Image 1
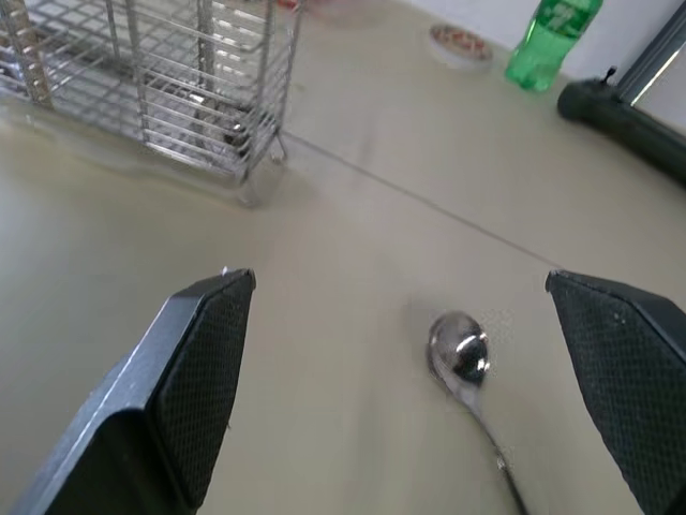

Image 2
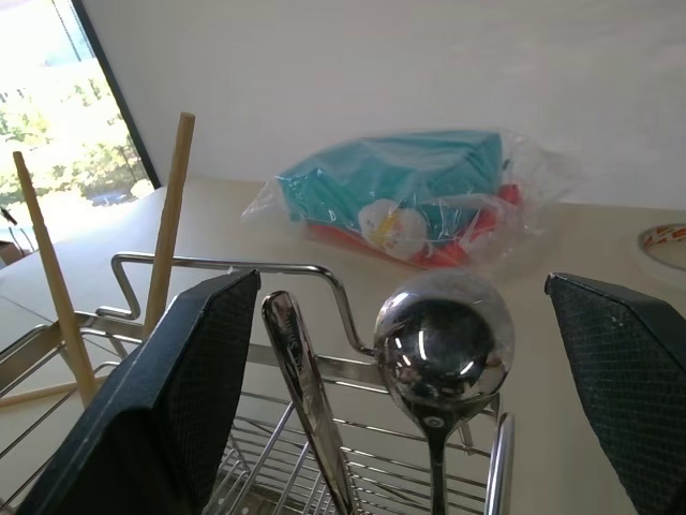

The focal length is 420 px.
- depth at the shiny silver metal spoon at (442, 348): 108 mm.
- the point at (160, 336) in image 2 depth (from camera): 66 mm.
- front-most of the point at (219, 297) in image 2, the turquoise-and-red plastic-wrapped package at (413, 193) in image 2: The point at (219, 297) in image 2.
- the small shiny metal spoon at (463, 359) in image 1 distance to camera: 254 mm.
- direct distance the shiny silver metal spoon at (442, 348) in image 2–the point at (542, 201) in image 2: 417 mm.
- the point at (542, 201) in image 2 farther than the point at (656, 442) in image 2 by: 399 mm.
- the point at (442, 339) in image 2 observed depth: 108 mm.
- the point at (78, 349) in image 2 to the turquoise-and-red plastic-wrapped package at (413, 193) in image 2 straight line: 313 mm.
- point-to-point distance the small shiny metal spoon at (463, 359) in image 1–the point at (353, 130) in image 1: 231 mm.
